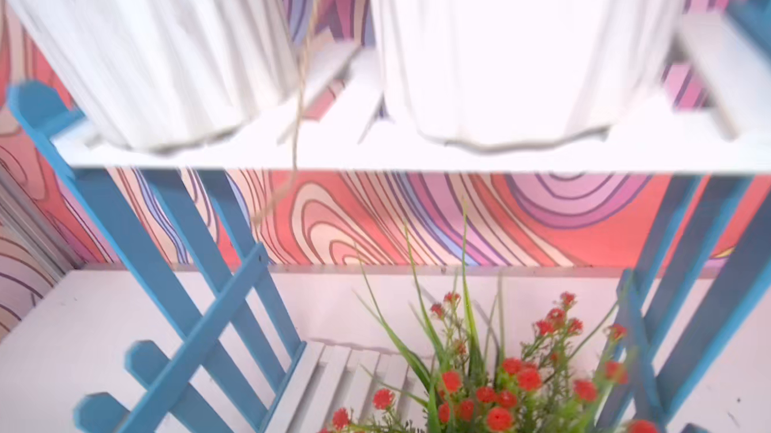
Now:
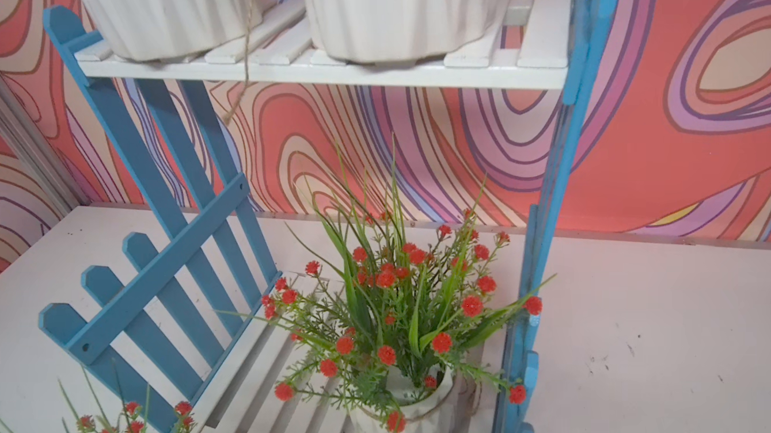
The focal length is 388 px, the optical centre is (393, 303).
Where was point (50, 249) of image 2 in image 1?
[42, 324]
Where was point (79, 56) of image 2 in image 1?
[58, 142]
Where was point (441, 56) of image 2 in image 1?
[604, 129]
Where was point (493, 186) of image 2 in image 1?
[535, 225]
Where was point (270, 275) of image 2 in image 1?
[293, 347]
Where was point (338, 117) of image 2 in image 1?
hidden
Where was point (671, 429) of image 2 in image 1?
out of view
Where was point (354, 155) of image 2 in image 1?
[377, 201]
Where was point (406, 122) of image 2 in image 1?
hidden
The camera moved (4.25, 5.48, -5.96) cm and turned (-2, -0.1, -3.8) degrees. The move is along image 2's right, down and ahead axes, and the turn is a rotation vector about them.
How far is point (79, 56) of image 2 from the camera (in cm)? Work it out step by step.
Same point in image 1: (58, 142)
Lens distortion: small, but non-square pixels can throw off triangulation
Depth by eye ≈ 23.2 cm
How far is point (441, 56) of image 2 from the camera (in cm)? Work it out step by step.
Same point in image 1: (604, 129)
Lens distortion: small, but non-square pixels can throw off triangulation
Depth by eye ≈ 17.3 cm
